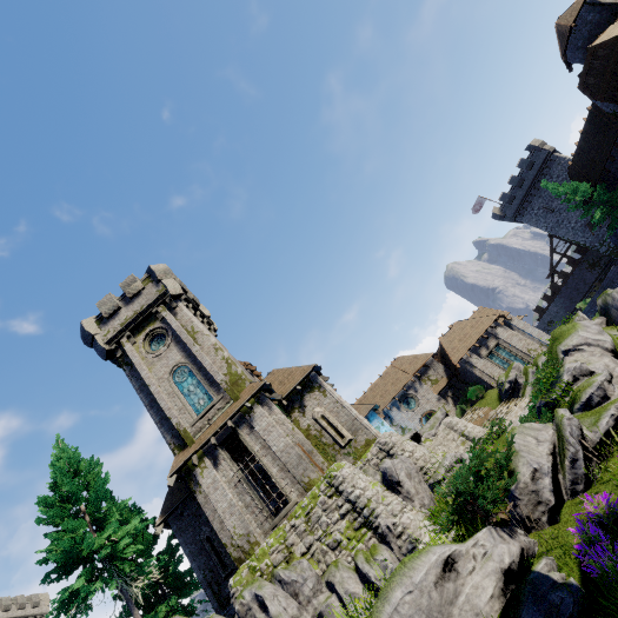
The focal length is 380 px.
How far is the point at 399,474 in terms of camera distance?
56.2 ft

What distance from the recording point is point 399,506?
52.3 feet

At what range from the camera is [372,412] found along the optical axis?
123 feet

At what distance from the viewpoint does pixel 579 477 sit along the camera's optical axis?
379 inches

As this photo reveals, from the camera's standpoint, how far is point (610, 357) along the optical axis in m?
16.0

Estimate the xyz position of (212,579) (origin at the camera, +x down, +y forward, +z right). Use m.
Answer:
(14.10, 20.14, -5.13)

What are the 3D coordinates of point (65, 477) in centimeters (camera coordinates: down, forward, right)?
(885, 1956, -1289)

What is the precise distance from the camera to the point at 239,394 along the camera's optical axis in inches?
866

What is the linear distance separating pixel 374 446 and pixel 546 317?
48595 millimetres

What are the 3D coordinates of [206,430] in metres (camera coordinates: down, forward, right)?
(6.78, 21.19, -5.83)

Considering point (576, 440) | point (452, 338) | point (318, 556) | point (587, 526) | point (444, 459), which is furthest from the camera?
point (452, 338)

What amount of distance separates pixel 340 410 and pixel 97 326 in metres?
18.6

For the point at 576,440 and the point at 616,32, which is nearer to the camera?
the point at 576,440

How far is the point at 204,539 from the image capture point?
21072mm

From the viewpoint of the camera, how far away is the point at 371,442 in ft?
71.1

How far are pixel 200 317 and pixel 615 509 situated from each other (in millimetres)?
26388

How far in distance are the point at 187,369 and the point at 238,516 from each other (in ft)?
30.3

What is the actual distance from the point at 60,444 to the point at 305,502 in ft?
52.0

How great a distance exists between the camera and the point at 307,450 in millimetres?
19281

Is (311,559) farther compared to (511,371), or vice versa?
(511,371)

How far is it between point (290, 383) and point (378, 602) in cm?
1764

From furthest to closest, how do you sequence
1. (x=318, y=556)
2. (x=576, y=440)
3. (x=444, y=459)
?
1. (x=444, y=459)
2. (x=318, y=556)
3. (x=576, y=440)

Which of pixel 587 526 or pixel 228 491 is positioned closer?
pixel 587 526
